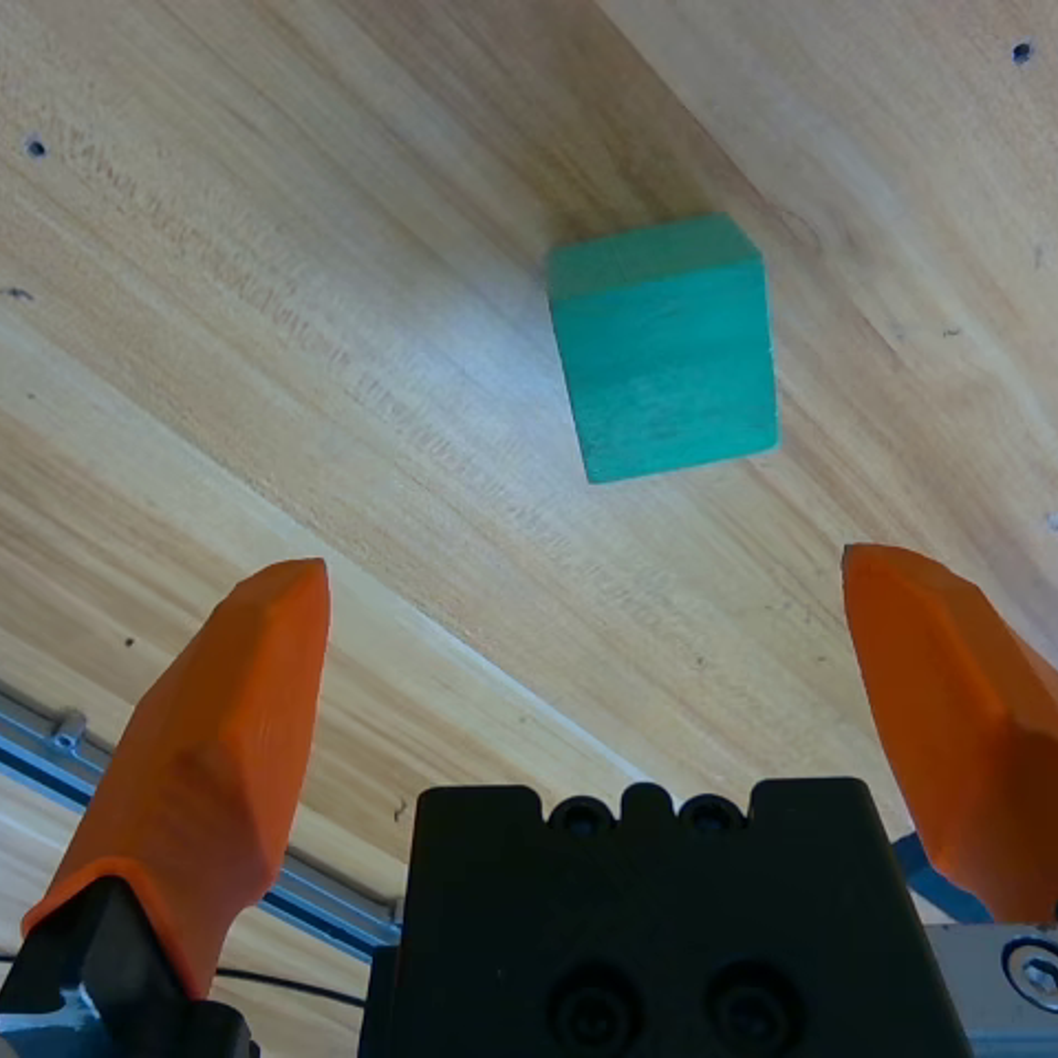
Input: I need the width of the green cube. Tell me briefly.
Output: My estimate is 3.9 cm.
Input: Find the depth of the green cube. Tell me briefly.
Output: The camera is 16.1 cm from the green cube.
